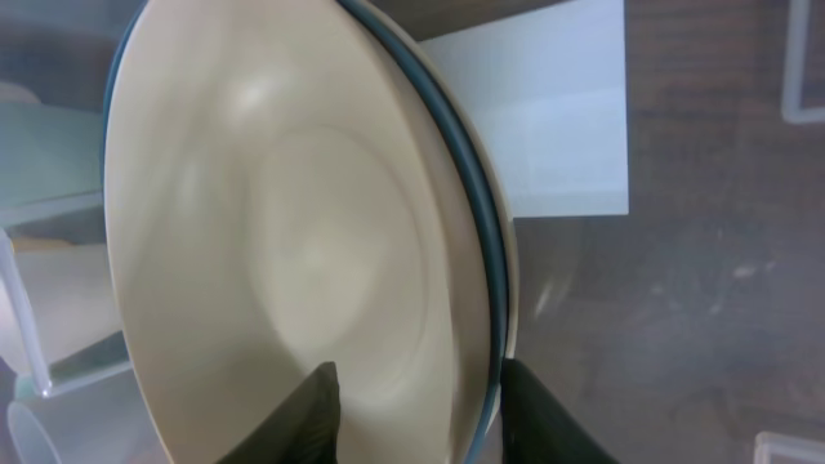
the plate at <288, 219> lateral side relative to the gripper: left
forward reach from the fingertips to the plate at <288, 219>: 109 millimetres
